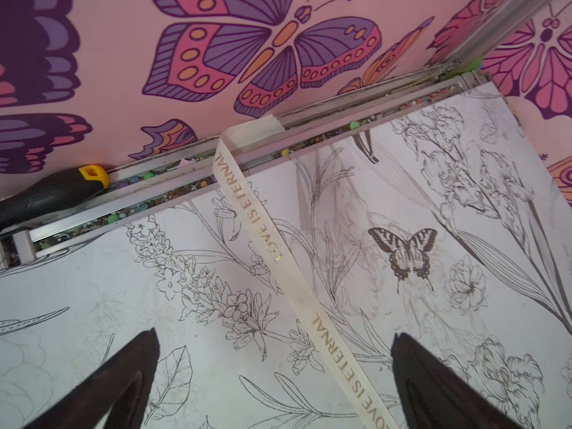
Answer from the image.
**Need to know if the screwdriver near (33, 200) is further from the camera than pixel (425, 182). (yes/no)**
No.

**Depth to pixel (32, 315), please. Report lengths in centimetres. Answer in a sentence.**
Measured from the camera, pixel (32, 315) is 16.2 centimetres away.

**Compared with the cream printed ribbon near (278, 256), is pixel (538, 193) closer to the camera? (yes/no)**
No.

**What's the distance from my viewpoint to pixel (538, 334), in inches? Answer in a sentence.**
The distance between the lens and pixel (538, 334) is 11.9 inches.

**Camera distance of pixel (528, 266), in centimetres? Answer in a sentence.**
In camera coordinates, pixel (528, 266) has a depth of 32.3 centimetres.

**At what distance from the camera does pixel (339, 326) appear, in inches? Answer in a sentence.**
In this image, the depth of pixel (339, 326) is roughly 9.0 inches.

